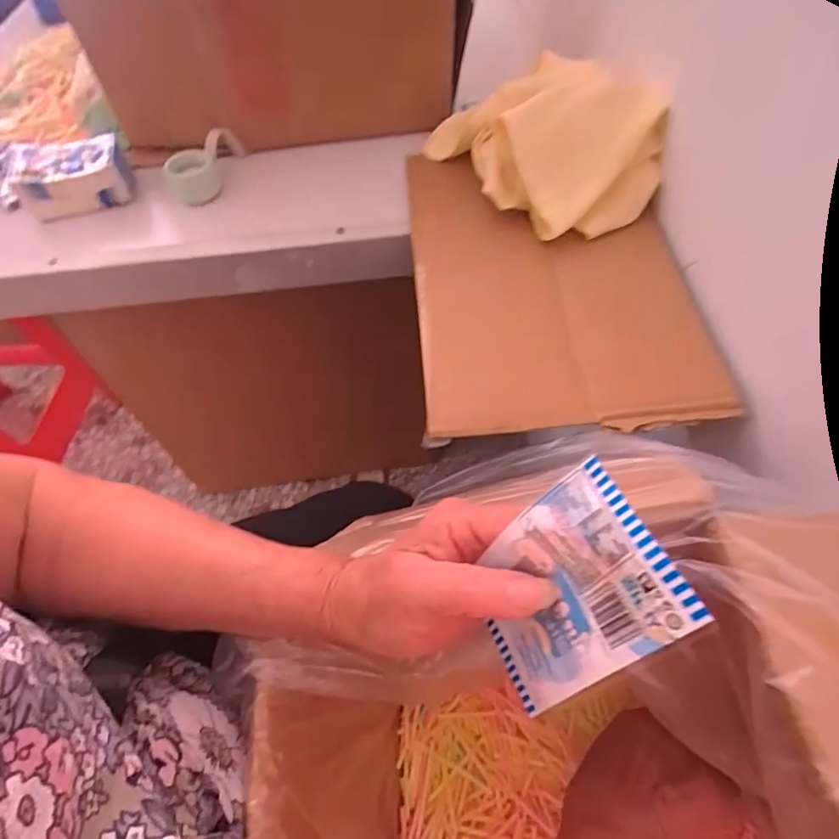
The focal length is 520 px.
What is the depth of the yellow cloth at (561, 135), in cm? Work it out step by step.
Endpoints: (423, 145), (663, 145)
True size ~ 23.8 cm
Apparent size = 663 - 423 = 240 px
Depth = focal length * true size / apparent size = 520 * 23.8 / 240 = 51.6 cm
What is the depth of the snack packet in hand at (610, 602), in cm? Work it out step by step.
Endpoints: (507, 675), (671, 559)
True size ~ 8.1 cm
Apparent size = sqrt((671 - 507)**2 + (675 - 559)**2) = 201 px
Depth = focal length * true size / apparent size = 520 * 8.1 / 201 = 21.0 cm
